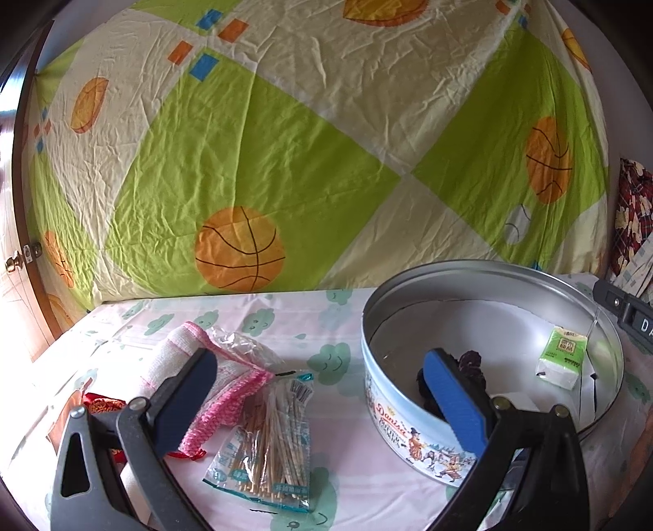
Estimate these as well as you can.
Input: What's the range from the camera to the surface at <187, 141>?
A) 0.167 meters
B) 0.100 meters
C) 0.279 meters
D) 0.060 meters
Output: C) 0.279 meters
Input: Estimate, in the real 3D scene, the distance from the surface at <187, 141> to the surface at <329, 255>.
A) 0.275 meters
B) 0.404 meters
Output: A) 0.275 meters
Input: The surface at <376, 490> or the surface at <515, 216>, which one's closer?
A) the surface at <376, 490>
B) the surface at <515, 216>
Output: A) the surface at <376, 490>
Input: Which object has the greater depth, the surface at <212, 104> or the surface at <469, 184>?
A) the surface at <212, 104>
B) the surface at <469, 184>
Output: B) the surface at <469, 184>
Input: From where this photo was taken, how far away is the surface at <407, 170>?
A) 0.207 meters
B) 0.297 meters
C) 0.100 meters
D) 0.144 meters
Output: B) 0.297 meters
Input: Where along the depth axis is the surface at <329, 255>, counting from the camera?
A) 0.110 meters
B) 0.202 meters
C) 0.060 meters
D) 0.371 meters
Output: D) 0.371 meters
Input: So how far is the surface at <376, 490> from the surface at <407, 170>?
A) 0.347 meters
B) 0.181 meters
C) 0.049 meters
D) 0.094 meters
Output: A) 0.347 meters
